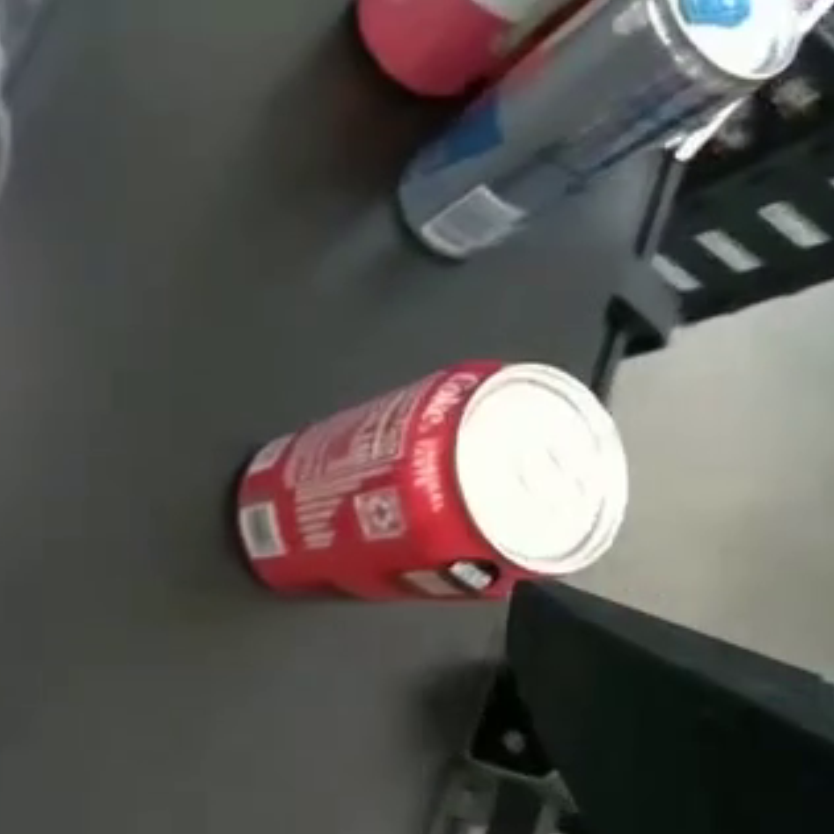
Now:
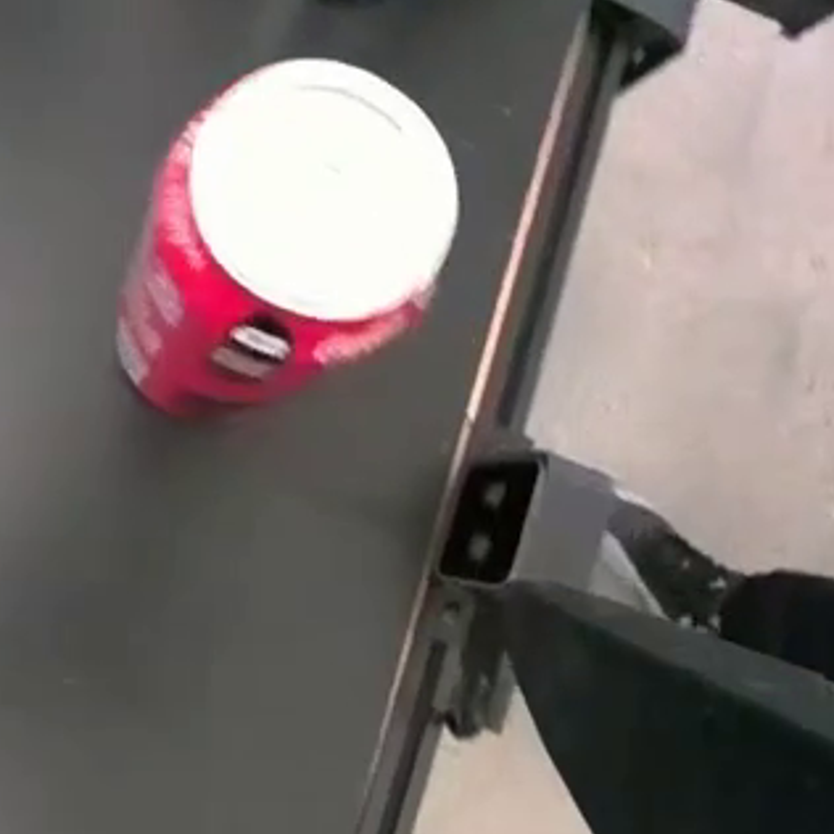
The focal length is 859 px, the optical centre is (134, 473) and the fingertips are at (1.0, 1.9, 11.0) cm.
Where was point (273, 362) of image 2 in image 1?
[466, 590]
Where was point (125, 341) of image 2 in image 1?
[264, 519]
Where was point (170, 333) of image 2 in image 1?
[356, 540]
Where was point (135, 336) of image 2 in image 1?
[288, 521]
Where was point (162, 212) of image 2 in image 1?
[409, 455]
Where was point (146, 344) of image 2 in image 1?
[304, 533]
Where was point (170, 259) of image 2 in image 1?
[408, 494]
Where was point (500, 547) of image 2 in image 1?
[532, 740]
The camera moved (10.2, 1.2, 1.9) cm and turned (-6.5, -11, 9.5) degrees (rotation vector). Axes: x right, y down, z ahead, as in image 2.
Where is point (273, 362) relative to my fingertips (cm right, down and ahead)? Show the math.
Match in image 1: (466, 590)
Lens distortion: small
Corrected for the turn = (466, 590) rotated by (6.5, 11, -9.5) degrees = (679, 423)
Disparity in x = 679 − 273 = 406 px
Pixels from centre = 679 − 134 = 545 px
Depth = (focal length × move right − pixels from centre × move ahead) / disparity = (859 × 10.2 − 545 × 1.9) / 406 = (8761.8 − 1035.5) / 406 = 7726.3 / 406 = 19.0 cm
Right of the camera = (x − centre x) × depth / focal length = (273 − 134) × 19.0 / 859 = 3.1 cm
Down from the camera = (y − centre y) × depth / focal length = (362 − 473) × 19.0 / 859 = -2.5 cm
From the fingertips = (right, down, depth) − fingertips = (3.1, -2.5, 19.0) − (1.0, 1.9, 11.0) = (2.1, -4.4, 8.0) cm
Between the fingers? no
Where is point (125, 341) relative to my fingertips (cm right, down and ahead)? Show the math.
Match in image 1: (264, 519)
Lens distortion: small
Corrected for the turn = (264, 519) rotated by (6.5, 11, -9.5) degrees = (438, 384)
Disparity in x = 438 − 125 = 313 px
Pixels from centre = 438 − 134 = 304 px
Depth = (focal length × move right − pixels from centre × move ahead) / disparity = (859 × 10.2 − 304 × 1.9) / 313 = (8761.8 − 577.6) / 313 = 8184.2 / 313 = 26.1 cm
Right of the camera = (x − centre x) × depth / focal length = (125 − 134) × 26.1 / 859 = -0.3 cm
Down from the camera = (y − centre y) × depth / focal length = (341 − 473) × 26.1 / 859 = -4.0 cm
From the fingertips = (right, down, depth) − fingertips = (-0.3, -4.0, 26.1) − (1.0, 1.9, 11.0) = (-1.3, -5.9, 15.1) cm
Between the fingers? no
